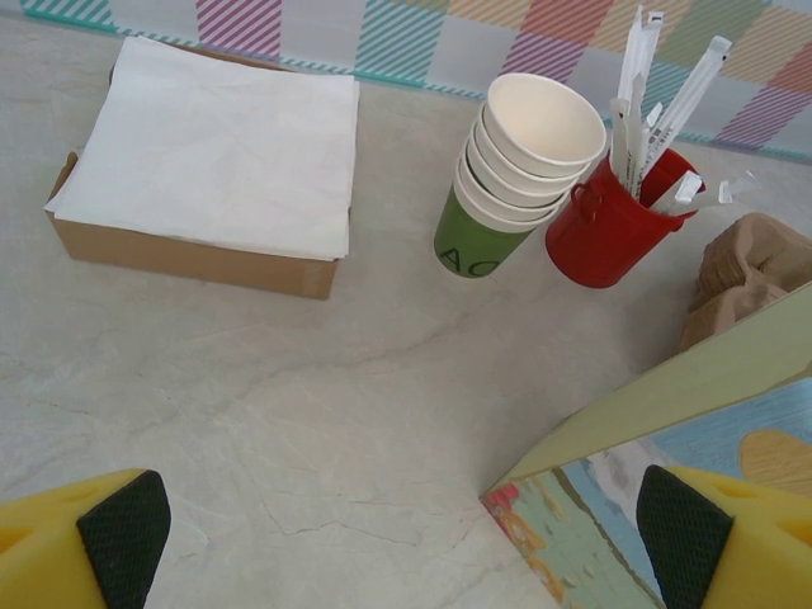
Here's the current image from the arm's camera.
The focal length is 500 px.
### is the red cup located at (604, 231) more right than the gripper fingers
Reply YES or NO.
YES.

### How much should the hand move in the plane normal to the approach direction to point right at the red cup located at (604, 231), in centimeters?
18.3 cm right and 6.2 cm down.

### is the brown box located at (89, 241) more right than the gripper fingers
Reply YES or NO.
NO.

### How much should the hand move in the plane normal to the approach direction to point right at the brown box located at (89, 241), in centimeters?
22.8 cm left and 4.4 cm down.

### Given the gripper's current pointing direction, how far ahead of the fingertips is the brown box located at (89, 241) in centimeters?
28.0 cm.

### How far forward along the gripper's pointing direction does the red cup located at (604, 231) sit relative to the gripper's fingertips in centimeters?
35.7 cm.

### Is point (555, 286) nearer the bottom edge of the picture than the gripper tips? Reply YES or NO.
NO.

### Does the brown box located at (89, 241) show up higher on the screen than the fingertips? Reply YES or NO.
YES.

